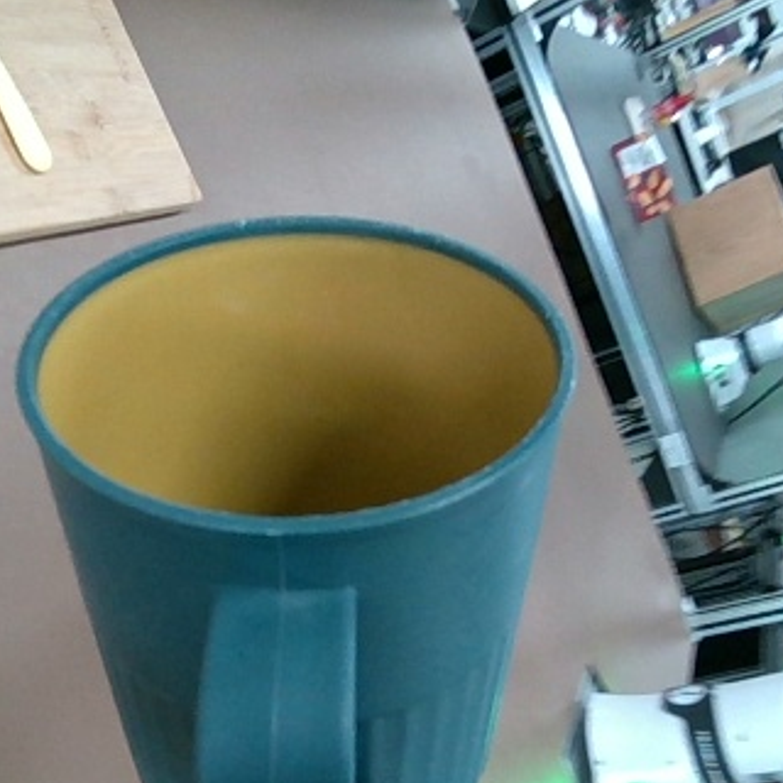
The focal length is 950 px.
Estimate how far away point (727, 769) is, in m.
1.019
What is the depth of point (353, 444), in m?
0.180
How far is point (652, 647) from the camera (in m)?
1.463
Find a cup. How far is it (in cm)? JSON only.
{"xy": [294, 414], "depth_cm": 17.6}
